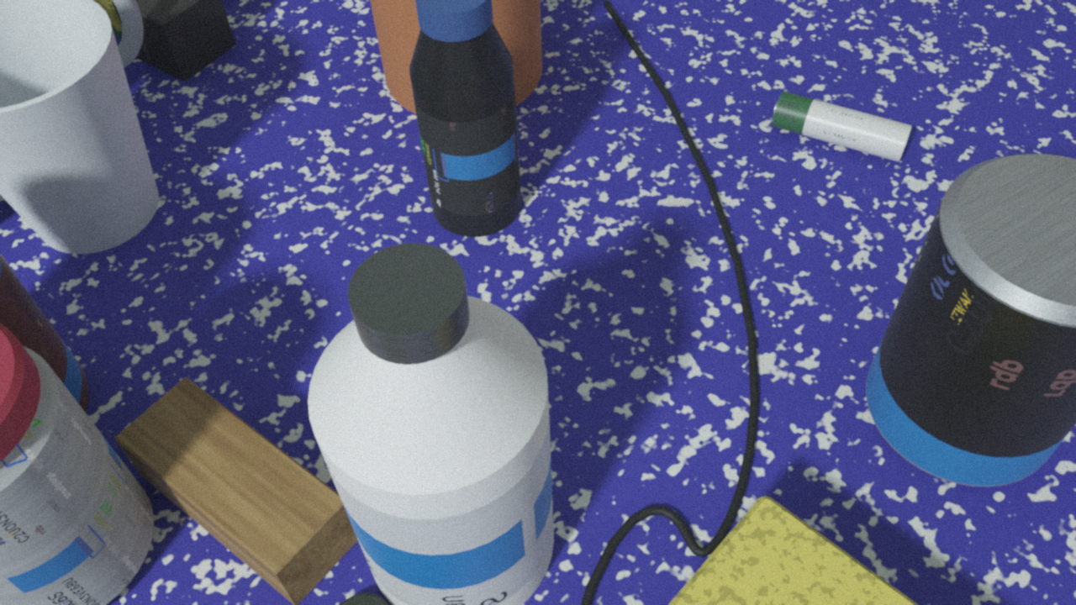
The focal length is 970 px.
Q1. Give me the depth of the bottle at <437, 434>. Give it in cm. Tell me briefly.
A1. From the lens, the bottle at <437, 434> is about 25.6 cm away.

Q2. i need the depth for the battery at <841, 126>
Give it in cm. Tell me briefly.
A2. The range from the camera to the battery at <841, 126> is 47.6 cm.

Q3. Estimate depth: the block at <240, 489>. Give it in cm. Tell me briefly.
A3. In this image, the depth of the block at <240, 489> is roughly 34.5 cm.

Q4. depth from camera for the surface at <385, 235>
Give it in cm. Tell me briefly.
A4. The surface at <385, 235> lies at roughly 46.1 cm from the camera.

Q5. does the surface at <60, 62> sit further than 100 cm away from the lens
A5. No

Q6. Find the depth of the surface at <20, 547>. Give it in cm. Tell me briefly.
A6. The surface at <20, 547> sits 30.0 cm from the camera.

Q7. Give me the depth of the surface at <487, 602>. Give it in cm. Tell me briefly.
A7. The range from the camera to the surface at <487, 602> is 32.9 cm.

